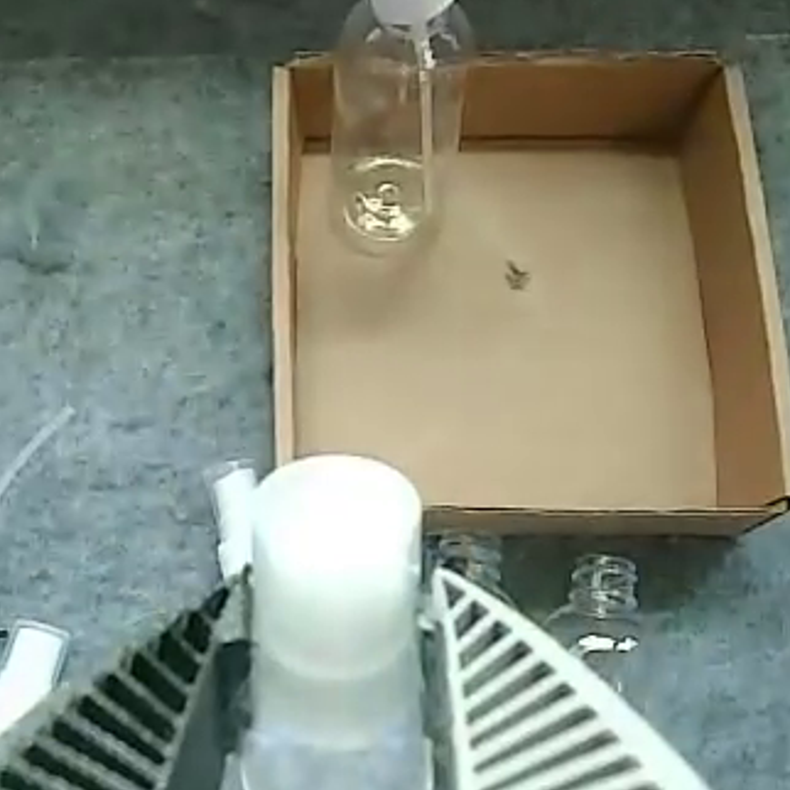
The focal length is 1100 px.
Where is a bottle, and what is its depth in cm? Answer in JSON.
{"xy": [406, 52], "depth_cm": 30.5}
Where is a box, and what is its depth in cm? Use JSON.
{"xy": [575, 366], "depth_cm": 37.9}
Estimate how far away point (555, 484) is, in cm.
36.5
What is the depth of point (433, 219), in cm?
38.1
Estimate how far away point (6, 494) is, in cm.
36.6
